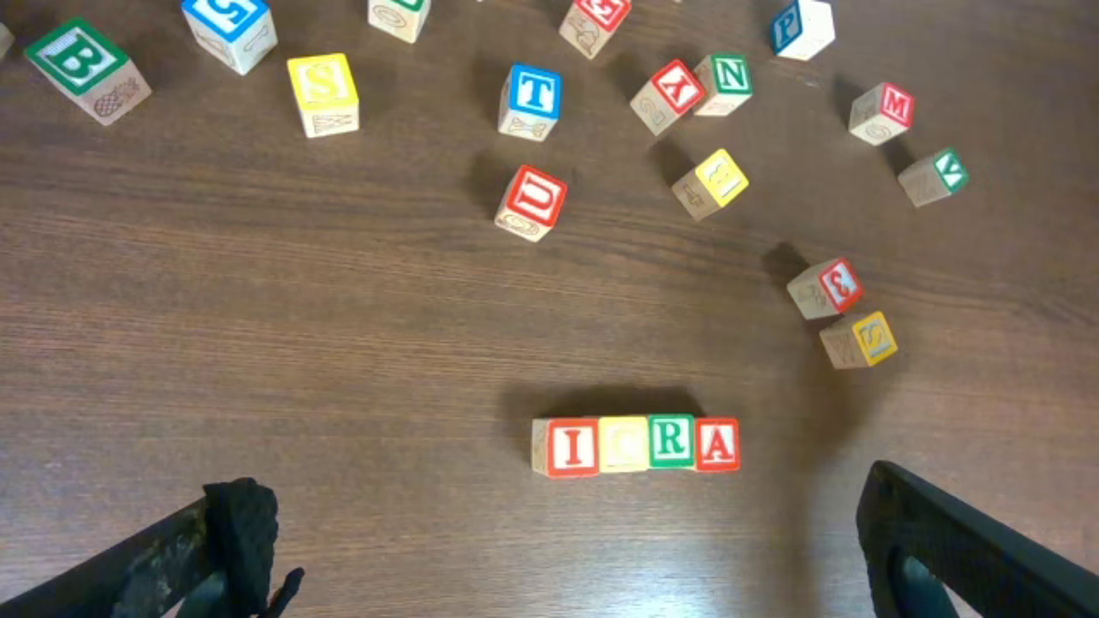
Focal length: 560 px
**In the picture, is moving to the block at x=86, y=66 from the centre a move towards or away from the left edge?**
towards

**Which side of the wooden cube at x=321, y=79 would I tap, left or right as seen in the image, to move it farther from the block at x=86, y=66?**
left

